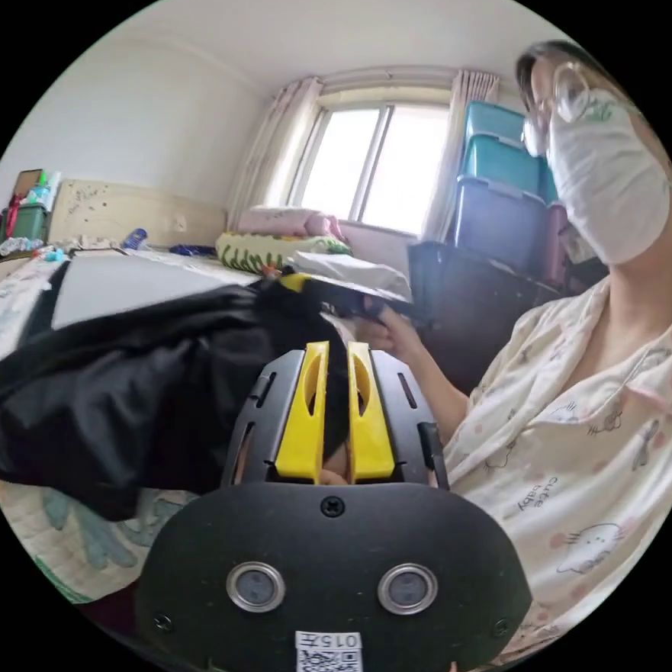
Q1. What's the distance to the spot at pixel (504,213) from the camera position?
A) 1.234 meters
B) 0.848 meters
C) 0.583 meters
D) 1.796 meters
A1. B

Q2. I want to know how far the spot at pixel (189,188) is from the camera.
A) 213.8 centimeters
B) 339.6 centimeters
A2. A

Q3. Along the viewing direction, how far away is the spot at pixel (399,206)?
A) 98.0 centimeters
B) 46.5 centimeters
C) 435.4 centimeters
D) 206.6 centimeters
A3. D

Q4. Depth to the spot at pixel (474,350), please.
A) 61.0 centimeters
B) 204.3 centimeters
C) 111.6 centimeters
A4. C

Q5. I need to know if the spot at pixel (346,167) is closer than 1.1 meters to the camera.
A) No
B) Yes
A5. A

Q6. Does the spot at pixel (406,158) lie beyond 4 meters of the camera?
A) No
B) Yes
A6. A

